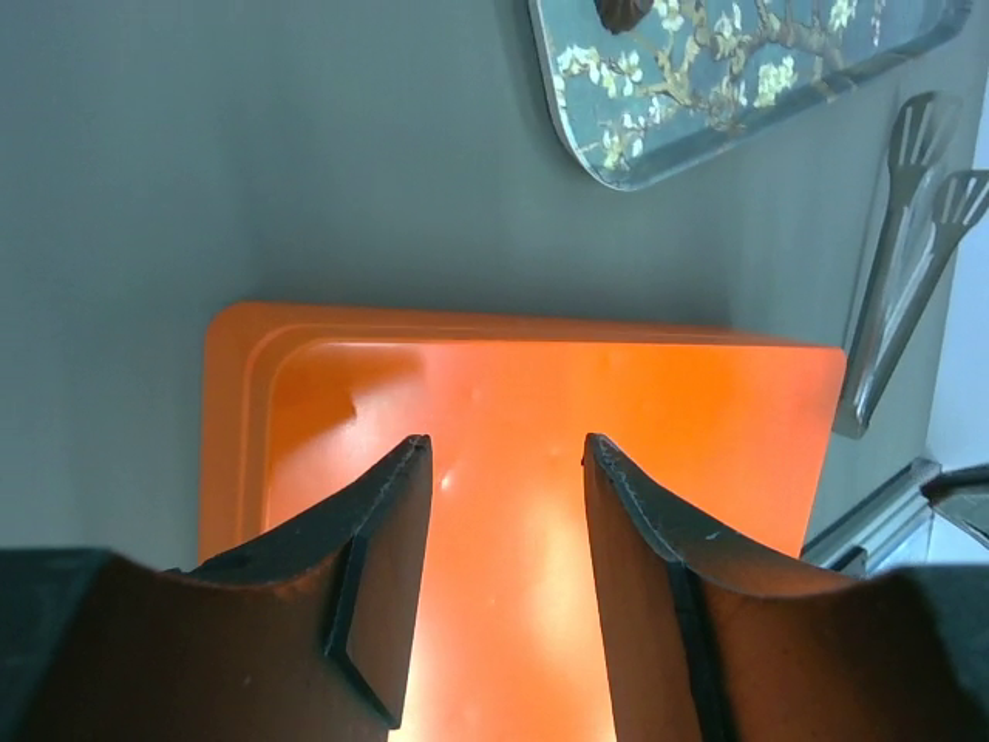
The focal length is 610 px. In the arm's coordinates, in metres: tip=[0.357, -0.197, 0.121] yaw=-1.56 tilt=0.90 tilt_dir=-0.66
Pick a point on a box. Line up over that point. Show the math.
Box: at (526, 495)
Going straight down, the gripper lands at: (429, 416)
Error right in the image ≈ 0.039 m
Error up in the image ≈ -0.035 m
Image right, in the arm's axes = (cos(yaw), sin(yaw)) = (cos(-1.56), sin(-1.56)) = (0.011, -1.000)
Image up, in the arm's axes = (-sin(yaw), cos(yaw)) = (1.000, 0.011)
Move = error right * image right + error up * image up = 0.039 * (0.011, -1.000) + (-0.035) * (1.000, 0.011) = (-0.035, -0.039) m
Target = tip + move = (0.357, -0.197) + (-0.035, -0.039) = (0.322, -0.236) m
Length of the move = sqrt((-0.035)^2 + (-0.039)^2) = 0.052 m
Already lined up (within 0.02 m)? 0.052 >= 0.02, so no
